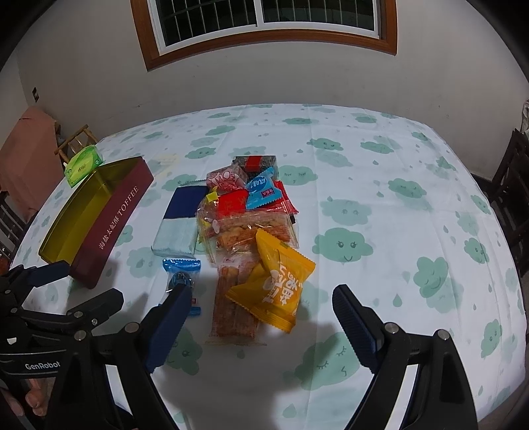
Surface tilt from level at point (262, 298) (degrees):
48
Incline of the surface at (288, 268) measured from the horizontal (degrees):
42
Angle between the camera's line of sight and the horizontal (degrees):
48
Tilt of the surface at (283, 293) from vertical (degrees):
45
